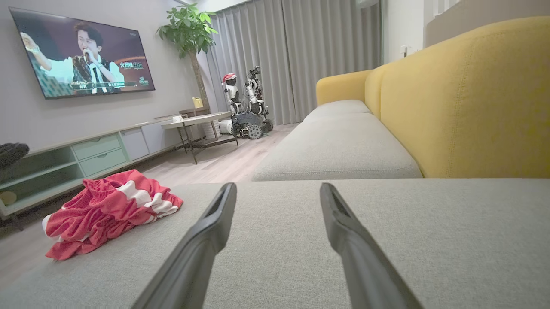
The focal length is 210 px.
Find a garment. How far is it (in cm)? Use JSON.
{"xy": [109, 210], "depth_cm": 38.8}
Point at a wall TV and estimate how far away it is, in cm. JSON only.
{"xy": [82, 53], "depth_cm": 195.3}
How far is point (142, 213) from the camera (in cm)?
42.3
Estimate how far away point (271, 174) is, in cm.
73.2
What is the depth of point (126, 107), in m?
2.46
